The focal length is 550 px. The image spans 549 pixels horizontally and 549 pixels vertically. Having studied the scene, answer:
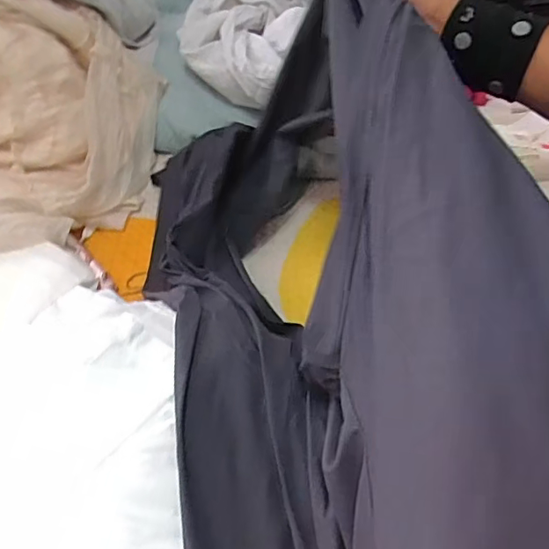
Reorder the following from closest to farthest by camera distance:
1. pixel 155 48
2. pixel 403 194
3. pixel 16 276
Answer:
pixel 403 194, pixel 16 276, pixel 155 48

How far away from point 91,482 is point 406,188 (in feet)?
0.767

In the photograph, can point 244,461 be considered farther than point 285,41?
No

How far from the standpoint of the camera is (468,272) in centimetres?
22.7

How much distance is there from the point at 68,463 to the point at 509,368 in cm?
24.4

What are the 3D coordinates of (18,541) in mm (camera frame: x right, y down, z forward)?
(-132, 137, 290)

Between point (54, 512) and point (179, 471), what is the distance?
0.222 feet

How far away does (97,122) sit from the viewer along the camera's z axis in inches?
23.92

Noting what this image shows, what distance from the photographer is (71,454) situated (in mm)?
319

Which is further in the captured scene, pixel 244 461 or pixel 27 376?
pixel 27 376

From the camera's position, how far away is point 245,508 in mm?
313

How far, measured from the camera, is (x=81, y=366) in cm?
35.6

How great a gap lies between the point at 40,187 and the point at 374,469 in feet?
1.492

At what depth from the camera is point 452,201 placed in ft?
0.815

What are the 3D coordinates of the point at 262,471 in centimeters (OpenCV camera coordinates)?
(-0.7, 11.3, 32.3)

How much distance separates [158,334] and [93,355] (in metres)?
0.044

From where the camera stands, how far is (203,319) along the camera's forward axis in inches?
15.51

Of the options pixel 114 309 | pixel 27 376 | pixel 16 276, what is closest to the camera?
pixel 27 376

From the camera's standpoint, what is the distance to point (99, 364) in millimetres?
355

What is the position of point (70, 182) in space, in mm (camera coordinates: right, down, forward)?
(-220, -101, 587)

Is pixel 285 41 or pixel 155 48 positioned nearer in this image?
pixel 285 41

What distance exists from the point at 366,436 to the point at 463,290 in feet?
0.293

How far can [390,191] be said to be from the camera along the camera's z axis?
0.941ft
